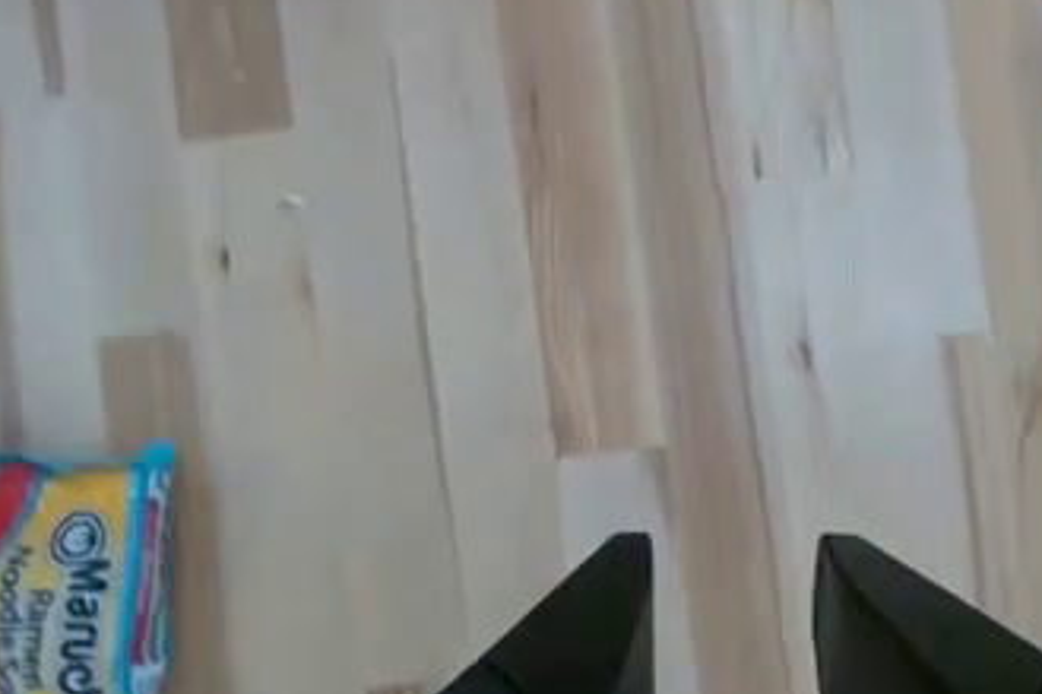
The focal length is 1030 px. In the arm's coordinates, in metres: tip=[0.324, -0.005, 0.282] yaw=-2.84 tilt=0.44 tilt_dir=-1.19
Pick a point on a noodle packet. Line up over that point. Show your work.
Noodle packet: pixel (14, 546)
Where the gripper would land: (697, 510)
Gap right in the image: about -0.251 m
Gap up in the image: about -0.014 m
Image right, in the arm's axes = (cos(yaw), sin(yaw)) = (cos(-2.84), sin(-2.84)) = (-0.955, -0.297)
Image up, in the arm's axes = (-sin(yaw), cos(yaw)) = (0.297, -0.955)
Move = gap right * image right + gap up * image up = -0.251 * (-0.955, -0.297) + (-0.014) * (0.297, -0.955) = (0.236, 0.088) m
Goal = tip + move = (0.324, -0.005) + (0.236, 0.088) = (0.560, 0.083) m
Distance to move = sqrt(0.236^2 + 0.088^2) = 0.252 m
Lined up before moving (within 0.02 m)? 0.252 >= 0.02, so no
